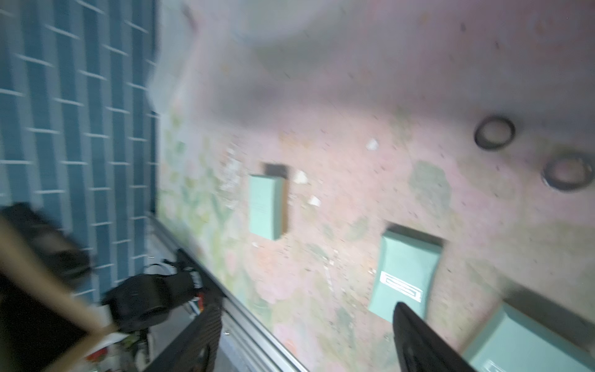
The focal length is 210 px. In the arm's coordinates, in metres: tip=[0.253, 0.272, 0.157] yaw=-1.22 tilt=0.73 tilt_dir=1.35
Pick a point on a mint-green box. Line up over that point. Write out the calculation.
Mint-green box: at (407, 261)
Going straight down, the gripper lands at: (386, 237)
Offset right in the picture ≈ 0.019 m
Offset up in the picture ≈ -0.018 m
Picture right, in the arm's axes = (cos(yaw), sin(yaw)) = (cos(-1.22), sin(-1.22)) = (0.344, -0.939)
Picture up, in the arm's axes = (-sin(yaw), cos(yaw)) = (0.939, 0.344)
Move = offset right * picture right + offset up * picture up = 0.019 * (0.344, -0.939) + (-0.018) * (0.939, 0.344) = (-0.010, -0.024) m
Target = tip + move = (0.253, 0.272) + (-0.010, -0.024) = (0.243, 0.248) m
Distance to move = sqrt((-0.010)^2 + (-0.024)^2) = 0.026 m
Lined up to begin with (within 0.02 m)? 0.026 >= 0.02, so no
